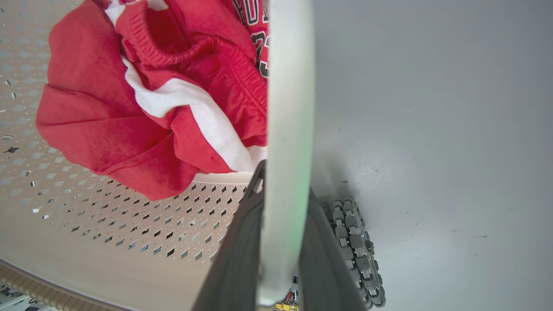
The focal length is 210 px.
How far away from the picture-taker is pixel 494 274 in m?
0.467

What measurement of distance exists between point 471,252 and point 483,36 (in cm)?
44.7

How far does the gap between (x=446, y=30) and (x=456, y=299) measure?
0.625m

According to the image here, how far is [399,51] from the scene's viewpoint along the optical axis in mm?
370

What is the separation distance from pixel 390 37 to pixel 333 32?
9.9cm

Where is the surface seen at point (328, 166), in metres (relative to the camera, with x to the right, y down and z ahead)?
(0.118, 0.028, 0.471)

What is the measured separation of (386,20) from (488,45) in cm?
17.1

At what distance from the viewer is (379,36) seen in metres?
0.371

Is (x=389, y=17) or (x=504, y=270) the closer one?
(x=389, y=17)

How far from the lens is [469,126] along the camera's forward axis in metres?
0.378

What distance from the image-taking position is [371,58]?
384 mm

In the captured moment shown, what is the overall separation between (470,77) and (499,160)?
0.168 m

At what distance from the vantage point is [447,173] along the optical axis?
41.2 centimetres

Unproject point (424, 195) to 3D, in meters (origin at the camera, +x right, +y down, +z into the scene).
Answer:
(0.309, 0.085, 0.437)

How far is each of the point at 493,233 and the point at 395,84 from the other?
38.9cm

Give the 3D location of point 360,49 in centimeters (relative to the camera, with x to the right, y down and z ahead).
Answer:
(15.4, -18.9, 38.4)

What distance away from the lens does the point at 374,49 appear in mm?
379

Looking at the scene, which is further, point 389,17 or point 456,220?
point 456,220

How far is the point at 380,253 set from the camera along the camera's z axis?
0.517 metres

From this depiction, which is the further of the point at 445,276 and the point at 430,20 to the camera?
the point at 445,276

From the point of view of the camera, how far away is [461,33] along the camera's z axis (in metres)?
0.340
